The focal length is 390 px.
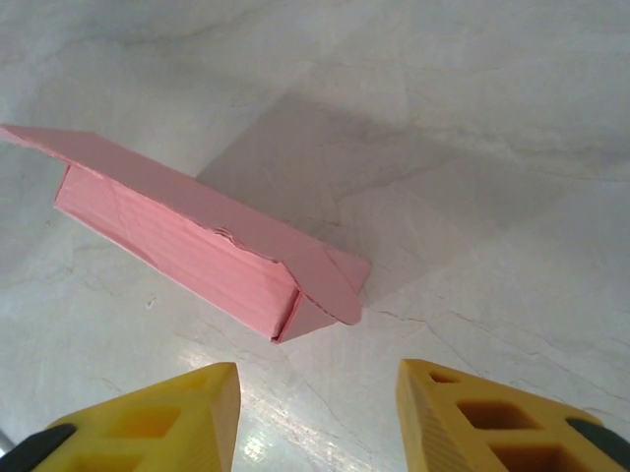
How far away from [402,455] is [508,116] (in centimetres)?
21.5

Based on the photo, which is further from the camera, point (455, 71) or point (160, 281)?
point (160, 281)

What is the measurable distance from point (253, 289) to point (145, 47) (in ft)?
0.937

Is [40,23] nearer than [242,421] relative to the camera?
No

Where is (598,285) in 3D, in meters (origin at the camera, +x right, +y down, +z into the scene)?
(0.157, 0.026, 0.209)

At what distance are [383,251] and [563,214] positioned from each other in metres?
0.104

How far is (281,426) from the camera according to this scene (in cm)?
25.4

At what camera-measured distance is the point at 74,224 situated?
33.6 centimetres

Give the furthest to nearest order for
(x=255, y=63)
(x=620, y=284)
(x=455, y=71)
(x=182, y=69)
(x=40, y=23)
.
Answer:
(x=40, y=23) > (x=182, y=69) > (x=255, y=63) > (x=455, y=71) > (x=620, y=284)

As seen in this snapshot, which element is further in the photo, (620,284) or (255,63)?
(255,63)

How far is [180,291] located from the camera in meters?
0.292

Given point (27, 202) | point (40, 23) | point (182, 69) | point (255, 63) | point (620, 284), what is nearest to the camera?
point (620, 284)

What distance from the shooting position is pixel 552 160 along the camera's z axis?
224 mm

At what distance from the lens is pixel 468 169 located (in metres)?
0.238

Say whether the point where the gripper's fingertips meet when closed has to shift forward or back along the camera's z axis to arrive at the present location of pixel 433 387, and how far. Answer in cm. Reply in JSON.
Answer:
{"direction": "back", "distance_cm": 1.9}

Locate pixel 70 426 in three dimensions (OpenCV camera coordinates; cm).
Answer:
(-4.0, 3.2, 6.4)

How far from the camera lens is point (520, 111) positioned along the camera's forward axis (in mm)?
233

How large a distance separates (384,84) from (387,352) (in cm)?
17.8

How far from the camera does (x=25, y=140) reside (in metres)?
0.162

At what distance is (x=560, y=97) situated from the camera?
0.227 meters

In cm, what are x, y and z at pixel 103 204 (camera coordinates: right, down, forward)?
(-10.4, -1.7, 19.4)

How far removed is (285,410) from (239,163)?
0.178 meters

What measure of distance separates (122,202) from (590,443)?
0.640 feet

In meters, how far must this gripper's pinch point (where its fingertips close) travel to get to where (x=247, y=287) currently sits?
0.075

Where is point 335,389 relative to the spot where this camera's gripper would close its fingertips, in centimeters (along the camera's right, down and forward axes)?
(1.4, 6.2, 15.3)

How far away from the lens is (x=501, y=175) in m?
0.232

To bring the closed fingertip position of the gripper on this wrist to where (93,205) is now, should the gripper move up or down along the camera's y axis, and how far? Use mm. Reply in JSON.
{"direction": "up", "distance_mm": 52}
